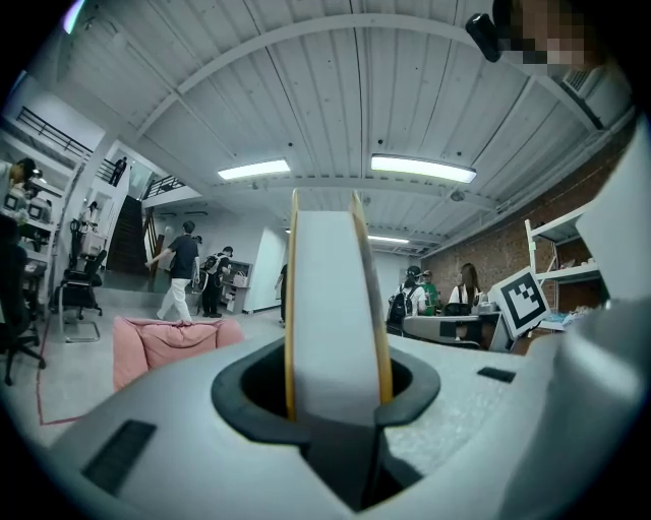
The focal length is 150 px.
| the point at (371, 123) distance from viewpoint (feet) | 4.3 |
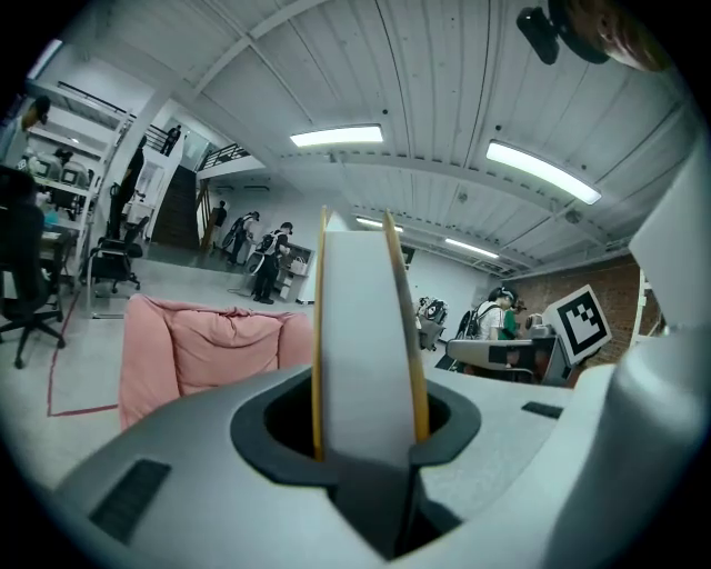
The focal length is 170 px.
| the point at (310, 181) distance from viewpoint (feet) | 11.8 |
